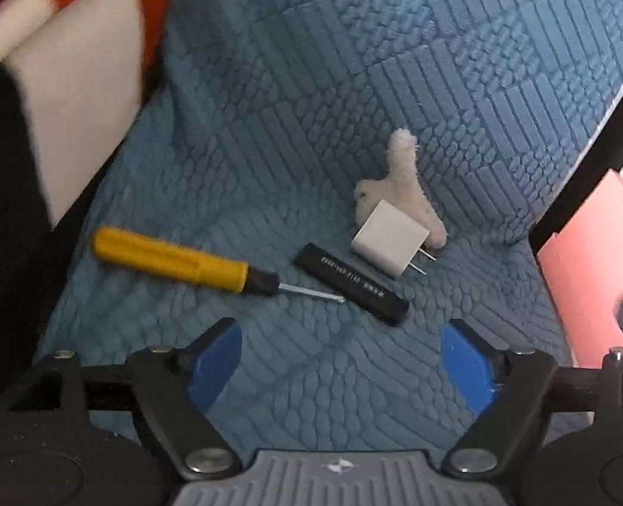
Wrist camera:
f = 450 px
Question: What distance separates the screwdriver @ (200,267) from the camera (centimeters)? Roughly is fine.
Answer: 27

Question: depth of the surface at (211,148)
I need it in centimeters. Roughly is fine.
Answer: 33

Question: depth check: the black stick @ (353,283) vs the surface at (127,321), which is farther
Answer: black stick @ (353,283)

